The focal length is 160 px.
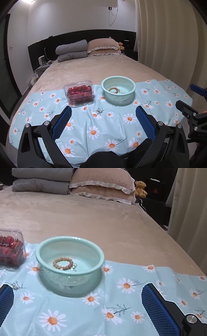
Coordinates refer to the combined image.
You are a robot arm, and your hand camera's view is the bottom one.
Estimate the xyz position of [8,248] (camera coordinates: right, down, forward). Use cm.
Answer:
(-28.7, -0.8, 42.1)

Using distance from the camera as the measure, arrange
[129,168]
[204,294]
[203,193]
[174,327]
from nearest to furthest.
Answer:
[174,327] → [204,294] → [203,193] → [129,168]

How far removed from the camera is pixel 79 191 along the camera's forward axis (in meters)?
1.534

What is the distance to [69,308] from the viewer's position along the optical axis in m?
0.392

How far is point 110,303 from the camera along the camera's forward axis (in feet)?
1.450

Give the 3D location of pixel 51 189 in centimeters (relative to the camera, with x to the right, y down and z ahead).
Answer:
(-50.2, -61.3, 142.7)

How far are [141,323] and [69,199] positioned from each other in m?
1.225

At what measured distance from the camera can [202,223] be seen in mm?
1279

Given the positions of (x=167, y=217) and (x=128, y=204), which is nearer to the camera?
(x=128, y=204)

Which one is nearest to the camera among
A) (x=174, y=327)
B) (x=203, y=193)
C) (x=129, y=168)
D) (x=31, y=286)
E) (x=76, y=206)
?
(x=174, y=327)

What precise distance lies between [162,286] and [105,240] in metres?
0.356

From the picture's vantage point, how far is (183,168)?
1492mm

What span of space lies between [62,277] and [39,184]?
131.2 cm

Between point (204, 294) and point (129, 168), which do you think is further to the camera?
point (129, 168)

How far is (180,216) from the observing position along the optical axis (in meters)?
1.627

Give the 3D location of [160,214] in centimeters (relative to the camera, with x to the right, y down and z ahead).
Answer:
(71.5, -44.9, 184.8)

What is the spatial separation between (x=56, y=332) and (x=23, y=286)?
178 millimetres

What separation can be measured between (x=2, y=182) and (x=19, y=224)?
1512 millimetres

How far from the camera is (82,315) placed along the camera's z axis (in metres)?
0.379

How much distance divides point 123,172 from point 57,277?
1.507m

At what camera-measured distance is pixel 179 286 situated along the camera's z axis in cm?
53.2

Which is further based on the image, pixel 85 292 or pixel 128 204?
pixel 128 204

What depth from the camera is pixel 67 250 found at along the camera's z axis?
22.56 inches
